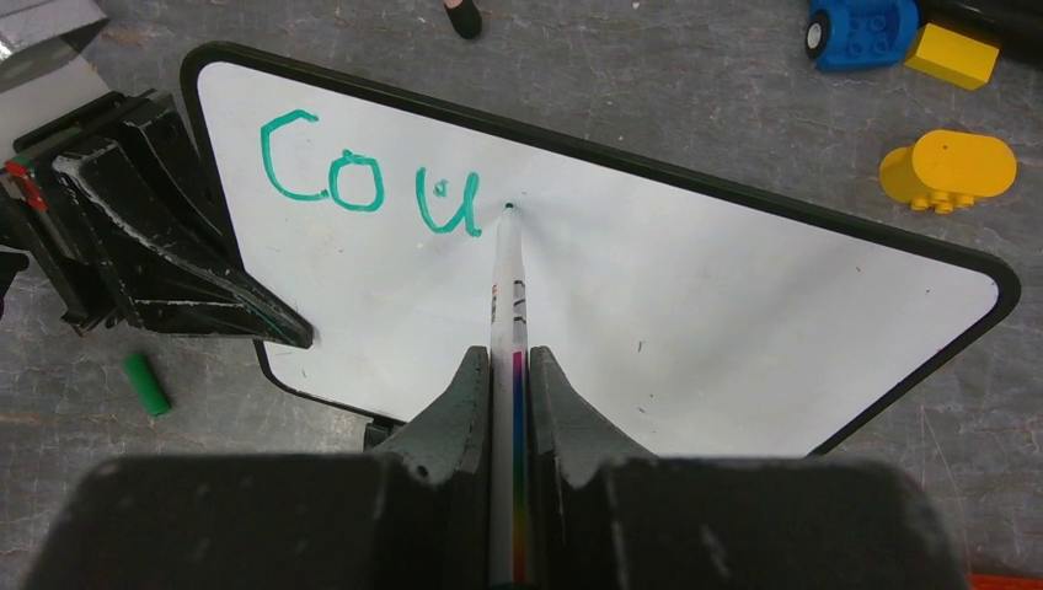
Question: Which way should the camera pan to bring the yellow block at (950, 55) to the middle of the frame: left or right?
Answer: right

Question: Want the yellow block at (950, 55) farther from the image centre? Push it from which side, right or left?
Answer: left

